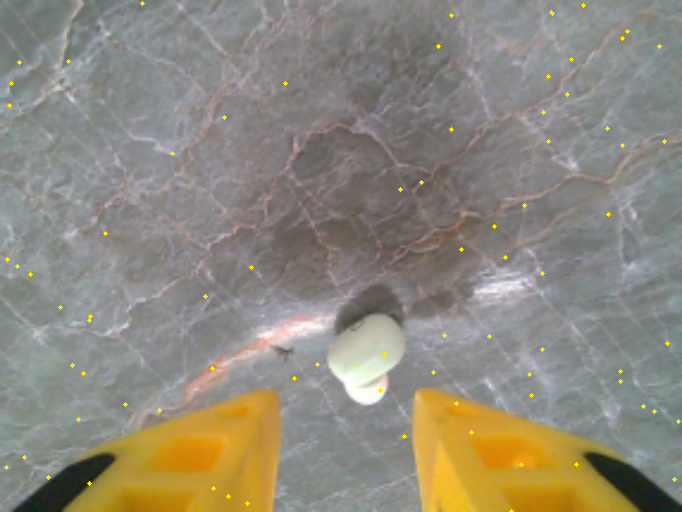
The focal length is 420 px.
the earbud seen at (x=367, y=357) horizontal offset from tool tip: right: 0.5 centimeters
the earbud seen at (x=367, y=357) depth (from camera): 10.5 centimeters
